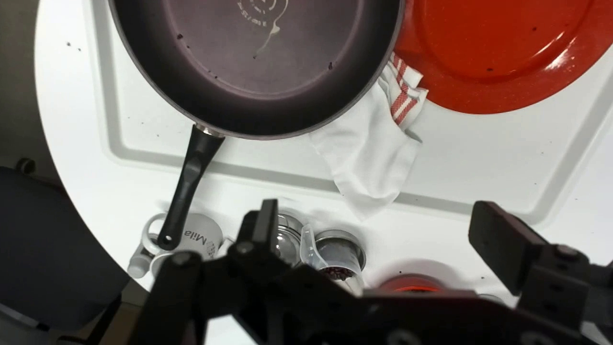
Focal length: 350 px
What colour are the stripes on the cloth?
Red
Is it more than 300 millimeters from the camera to the steel container at pixel (289, 239)? Return a boolean.
True
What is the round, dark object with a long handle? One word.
Pan
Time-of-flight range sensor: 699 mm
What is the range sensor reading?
The range sensor reads 699 mm.
Estimate the distance that separates the surface at (99, 91) and the towel at pixel (373, 148). [millimeters] No need to be exact.
376 millimeters
distance camera the towel at pixel (373, 148)
[millimeters] No need to be exact.
471 millimeters
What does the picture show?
A frying pan, a red plate and a white cloth sit on a white tray, with a mug and small containers nearby and a dark gripper at the bottom edge.
